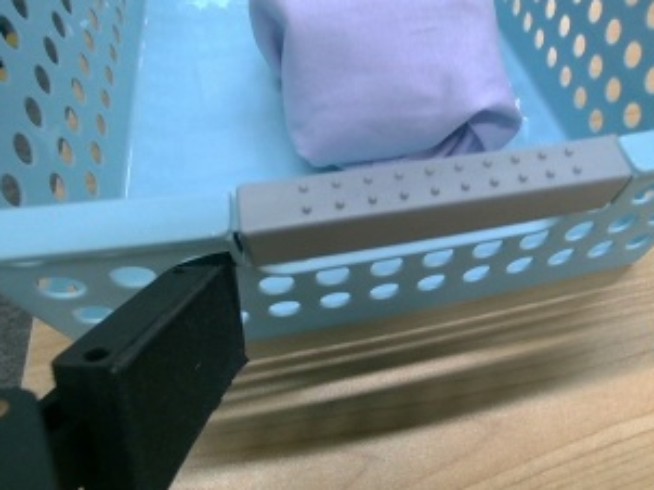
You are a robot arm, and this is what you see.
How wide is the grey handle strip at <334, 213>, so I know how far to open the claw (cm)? I'd say 1.5 centimetres.
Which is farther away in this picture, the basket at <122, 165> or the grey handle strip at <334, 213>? The basket is further away.
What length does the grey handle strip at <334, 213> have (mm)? Around 77 millimetres, longest side.
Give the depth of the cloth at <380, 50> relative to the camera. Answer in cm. It's roughly 15.3 centimetres from the lens.
